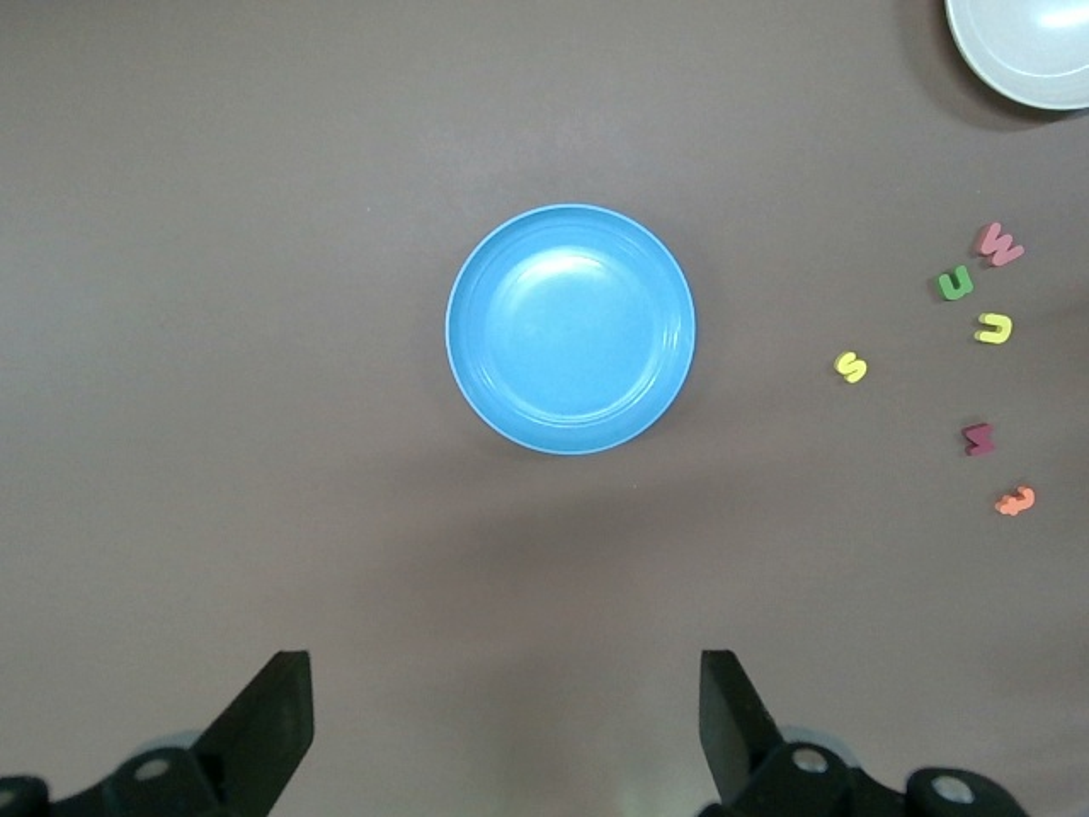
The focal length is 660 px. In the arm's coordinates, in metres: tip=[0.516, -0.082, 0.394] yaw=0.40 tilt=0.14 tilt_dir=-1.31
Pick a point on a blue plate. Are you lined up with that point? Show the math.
Blue plate: pixel (569, 331)
Spot straight below the gripper: (546, 382)
Error right in the image ≈ 0.019 m
Error up in the image ≈ 0.042 m
Image right, in the arm's axes = (cos(yaw), sin(yaw)) = (cos(0.40), sin(0.40)) = (0.921, 0.389)
Image up, in the arm's axes = (-sin(yaw), cos(yaw)) = (-0.389, 0.921)
Move = error right × image right + error up × image up = 0.019 × (0.921, 0.389) + 0.042 × (-0.389, 0.921) = (0.001, 0.046) m
Target = tip + move = (0.516, -0.082) + (0.001, 0.046) = (0.517, -0.036) m
Distance to move = √(0.001² + 0.046²) = 0.046 m
Lined up (within 0.02 m)? 0.046 ≥ 0.02, so no
